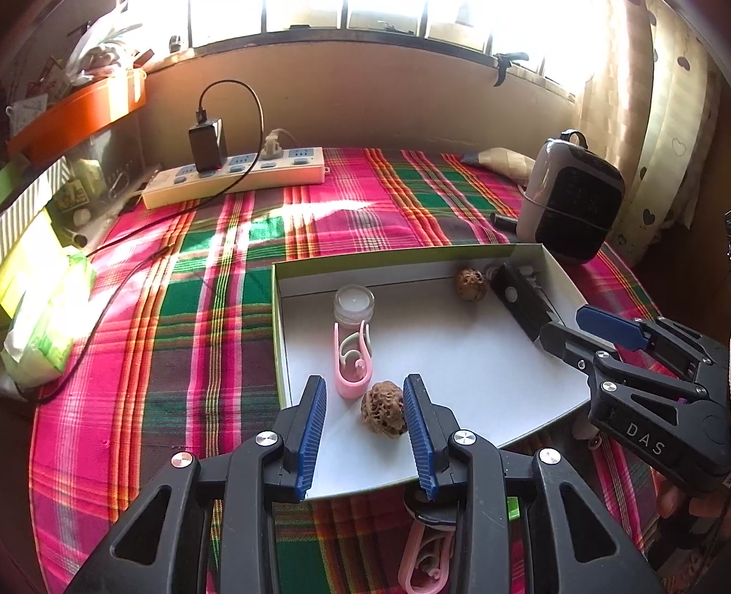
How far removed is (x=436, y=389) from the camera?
17.3cm

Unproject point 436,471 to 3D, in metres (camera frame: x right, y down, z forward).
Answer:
(0.020, 0.048, 0.068)

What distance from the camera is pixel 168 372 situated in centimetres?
16.3

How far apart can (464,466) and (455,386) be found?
111 millimetres

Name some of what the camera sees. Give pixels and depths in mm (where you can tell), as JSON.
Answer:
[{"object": "pink clip", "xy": [352, 366], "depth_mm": 166}, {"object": "small clear jar", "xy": [354, 303]}, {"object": "power strip", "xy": [232, 177], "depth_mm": 308}, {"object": "shallow white box", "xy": [527, 252], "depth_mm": 236}]

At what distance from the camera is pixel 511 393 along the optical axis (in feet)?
0.568

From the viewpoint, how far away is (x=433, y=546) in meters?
0.100

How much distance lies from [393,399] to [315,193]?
264 millimetres

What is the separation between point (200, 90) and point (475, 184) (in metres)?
0.501

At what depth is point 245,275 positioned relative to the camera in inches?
8.87

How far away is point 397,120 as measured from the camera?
47.3 centimetres

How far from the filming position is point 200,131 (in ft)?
0.884

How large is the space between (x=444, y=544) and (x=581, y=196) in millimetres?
311

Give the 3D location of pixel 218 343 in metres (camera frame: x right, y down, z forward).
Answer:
(-0.103, 0.032, 0.182)

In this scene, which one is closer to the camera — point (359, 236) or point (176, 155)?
point (359, 236)

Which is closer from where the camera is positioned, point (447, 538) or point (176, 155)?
point (447, 538)

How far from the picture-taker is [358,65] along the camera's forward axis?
0.386m

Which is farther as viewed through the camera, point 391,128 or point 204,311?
point 391,128
